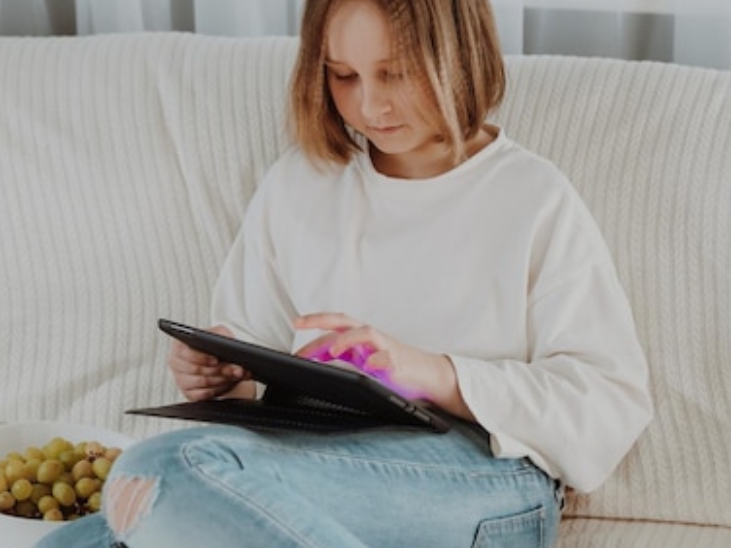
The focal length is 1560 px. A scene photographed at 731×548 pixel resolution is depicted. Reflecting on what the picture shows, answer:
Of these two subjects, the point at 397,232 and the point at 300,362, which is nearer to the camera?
the point at 300,362

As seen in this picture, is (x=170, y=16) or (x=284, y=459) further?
(x=170, y=16)

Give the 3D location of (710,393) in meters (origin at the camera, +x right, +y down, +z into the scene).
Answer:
(0.36, 0.12, 1.61)

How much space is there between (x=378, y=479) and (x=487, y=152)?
0.38 m

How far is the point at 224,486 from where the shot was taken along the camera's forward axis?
4.25ft

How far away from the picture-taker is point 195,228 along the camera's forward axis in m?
1.78

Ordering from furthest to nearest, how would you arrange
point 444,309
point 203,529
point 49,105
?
point 49,105 → point 444,309 → point 203,529

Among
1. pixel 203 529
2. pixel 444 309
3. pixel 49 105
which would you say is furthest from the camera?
pixel 49 105

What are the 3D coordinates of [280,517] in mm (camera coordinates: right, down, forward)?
(-69, 200, 1277)

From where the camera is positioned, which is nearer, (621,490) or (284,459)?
(284,459)

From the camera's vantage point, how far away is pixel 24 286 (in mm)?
1815

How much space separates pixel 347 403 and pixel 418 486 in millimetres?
101

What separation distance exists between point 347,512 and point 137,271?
21.4 inches

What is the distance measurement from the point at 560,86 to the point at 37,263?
630 millimetres

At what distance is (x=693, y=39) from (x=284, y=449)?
0.83 meters

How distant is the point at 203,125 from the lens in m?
1.79

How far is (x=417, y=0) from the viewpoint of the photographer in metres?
1.47

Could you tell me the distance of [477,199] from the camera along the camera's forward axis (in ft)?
5.12

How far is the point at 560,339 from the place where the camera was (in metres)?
1.50

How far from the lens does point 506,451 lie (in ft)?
4.76

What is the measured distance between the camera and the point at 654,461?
1.62 meters

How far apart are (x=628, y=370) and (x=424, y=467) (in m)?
0.24

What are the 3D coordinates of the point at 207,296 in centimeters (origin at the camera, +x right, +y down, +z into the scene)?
(-18, 3, 178)
